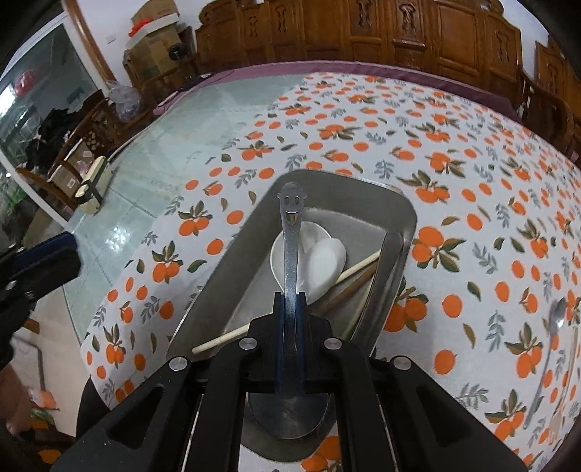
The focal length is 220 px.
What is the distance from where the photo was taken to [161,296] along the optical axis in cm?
22.3

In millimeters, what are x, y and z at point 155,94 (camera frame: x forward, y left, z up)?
(1149, 987, 1115)

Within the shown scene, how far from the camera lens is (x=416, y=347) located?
145 mm

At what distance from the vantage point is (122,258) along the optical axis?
0.282m

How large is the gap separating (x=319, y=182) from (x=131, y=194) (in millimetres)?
401

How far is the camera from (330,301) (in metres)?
0.179

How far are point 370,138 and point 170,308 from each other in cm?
33.6

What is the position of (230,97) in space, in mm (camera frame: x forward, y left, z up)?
(505, 161, 408)

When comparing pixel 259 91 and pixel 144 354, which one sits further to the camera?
pixel 259 91

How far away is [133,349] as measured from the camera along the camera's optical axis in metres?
0.194

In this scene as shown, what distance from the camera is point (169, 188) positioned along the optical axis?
337 mm

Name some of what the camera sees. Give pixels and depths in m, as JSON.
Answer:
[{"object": "steel tray", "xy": [407, 218], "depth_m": 0.157}, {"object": "metal spoon", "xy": [289, 232], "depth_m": 0.145}]

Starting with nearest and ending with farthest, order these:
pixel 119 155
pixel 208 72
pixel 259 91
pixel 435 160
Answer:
pixel 435 160
pixel 259 91
pixel 119 155
pixel 208 72

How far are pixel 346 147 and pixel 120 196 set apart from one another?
0.470m

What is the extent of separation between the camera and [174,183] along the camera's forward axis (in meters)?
0.340

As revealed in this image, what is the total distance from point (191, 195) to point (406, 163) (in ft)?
0.978

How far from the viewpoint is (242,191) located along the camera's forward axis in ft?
0.901

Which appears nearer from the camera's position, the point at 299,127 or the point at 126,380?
the point at 126,380
